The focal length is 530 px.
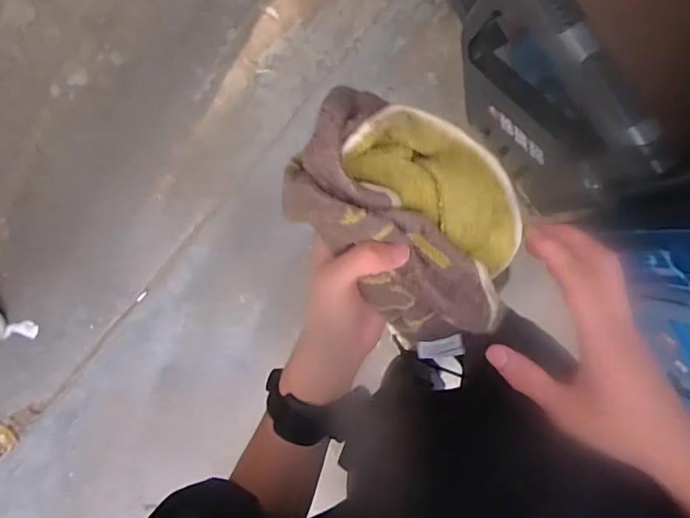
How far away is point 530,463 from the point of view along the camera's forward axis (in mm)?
446

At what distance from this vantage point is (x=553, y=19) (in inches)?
23.64

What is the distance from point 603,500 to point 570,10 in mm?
513

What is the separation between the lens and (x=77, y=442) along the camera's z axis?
1507mm

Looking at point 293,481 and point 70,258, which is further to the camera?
point 70,258

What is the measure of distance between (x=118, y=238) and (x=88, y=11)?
633mm

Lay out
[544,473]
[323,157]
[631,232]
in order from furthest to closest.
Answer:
[631,232] → [544,473] → [323,157]

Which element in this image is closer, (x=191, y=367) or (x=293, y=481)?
(x=293, y=481)

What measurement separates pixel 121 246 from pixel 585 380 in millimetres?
1353

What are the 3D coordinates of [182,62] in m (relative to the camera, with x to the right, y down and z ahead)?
(-0.438, -0.527, 1.412)

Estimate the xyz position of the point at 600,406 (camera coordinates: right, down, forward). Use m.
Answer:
(0.155, 0.090, 0.319)

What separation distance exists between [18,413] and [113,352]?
0.325 metres

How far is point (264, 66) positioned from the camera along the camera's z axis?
1.451 metres

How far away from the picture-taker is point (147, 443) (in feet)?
5.114

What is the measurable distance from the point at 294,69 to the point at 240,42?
0.160m

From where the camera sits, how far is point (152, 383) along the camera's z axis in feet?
4.955

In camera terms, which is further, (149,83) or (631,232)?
(149,83)

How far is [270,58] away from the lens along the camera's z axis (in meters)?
1.453

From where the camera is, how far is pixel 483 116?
1.064 metres

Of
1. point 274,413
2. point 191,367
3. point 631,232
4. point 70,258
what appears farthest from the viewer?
point 191,367

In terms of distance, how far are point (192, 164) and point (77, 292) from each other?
18.27 inches

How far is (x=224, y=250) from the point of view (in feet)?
4.936

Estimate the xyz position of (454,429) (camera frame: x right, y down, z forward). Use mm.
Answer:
(96, 148, 457)
